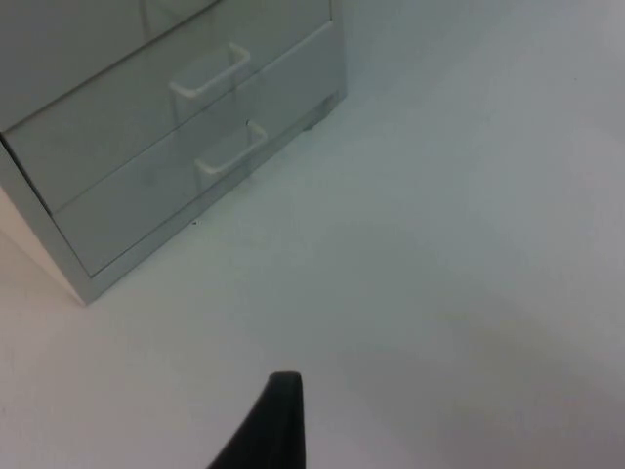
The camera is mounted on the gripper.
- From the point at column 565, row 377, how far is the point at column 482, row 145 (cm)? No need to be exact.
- About 25cm apart.
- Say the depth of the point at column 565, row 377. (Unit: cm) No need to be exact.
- Estimated at 42cm.
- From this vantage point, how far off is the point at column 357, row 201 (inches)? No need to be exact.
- I'd estimate 22in.
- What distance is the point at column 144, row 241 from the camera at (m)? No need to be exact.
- That's 0.52m.
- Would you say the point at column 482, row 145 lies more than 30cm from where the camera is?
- yes
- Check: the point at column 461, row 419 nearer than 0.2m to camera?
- no
